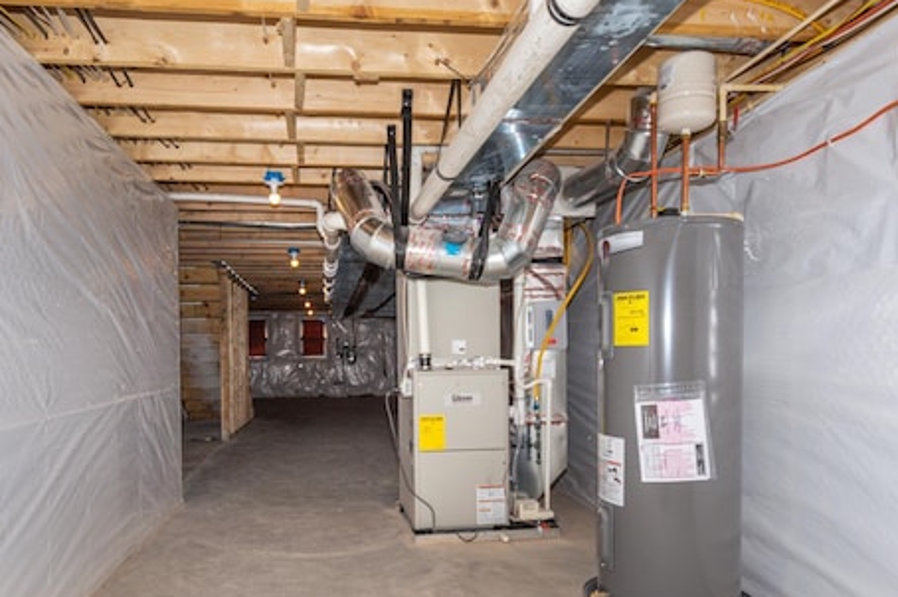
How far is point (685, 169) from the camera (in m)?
2.177
